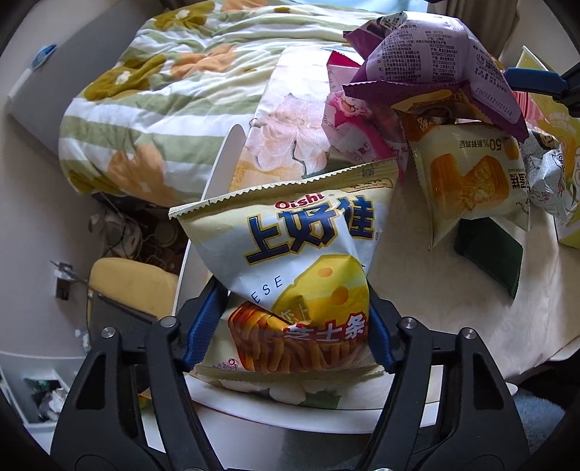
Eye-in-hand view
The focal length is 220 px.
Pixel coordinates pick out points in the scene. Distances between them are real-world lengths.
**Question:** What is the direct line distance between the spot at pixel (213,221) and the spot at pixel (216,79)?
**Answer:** Around 0.63m

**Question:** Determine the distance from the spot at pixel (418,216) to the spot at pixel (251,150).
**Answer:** Around 0.15m

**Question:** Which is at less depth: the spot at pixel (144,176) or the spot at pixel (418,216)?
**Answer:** The spot at pixel (418,216)

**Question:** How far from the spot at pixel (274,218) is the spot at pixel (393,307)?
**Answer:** Around 0.06m

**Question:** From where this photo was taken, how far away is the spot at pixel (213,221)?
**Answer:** Around 0.09m

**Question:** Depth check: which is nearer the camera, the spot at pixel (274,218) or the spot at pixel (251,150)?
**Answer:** The spot at pixel (274,218)

